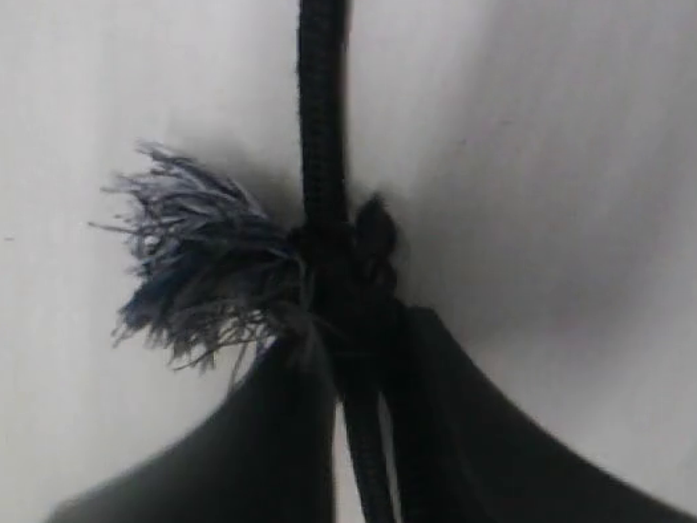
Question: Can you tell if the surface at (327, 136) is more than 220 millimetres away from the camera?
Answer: No

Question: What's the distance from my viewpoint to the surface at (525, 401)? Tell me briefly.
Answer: About 137 millimetres from the camera.

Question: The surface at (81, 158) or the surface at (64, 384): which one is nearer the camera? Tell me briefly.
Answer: The surface at (81, 158), I think.

